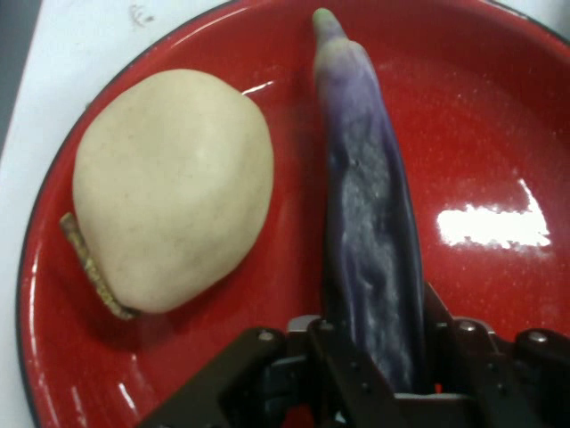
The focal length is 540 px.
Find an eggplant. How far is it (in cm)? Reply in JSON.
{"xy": [369, 224], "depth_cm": 17.5}
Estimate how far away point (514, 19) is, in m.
0.215
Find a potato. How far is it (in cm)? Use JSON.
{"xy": [173, 187], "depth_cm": 17.9}
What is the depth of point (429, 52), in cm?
24.1
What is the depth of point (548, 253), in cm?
21.9
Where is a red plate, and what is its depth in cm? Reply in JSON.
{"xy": [498, 116], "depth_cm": 23.5}
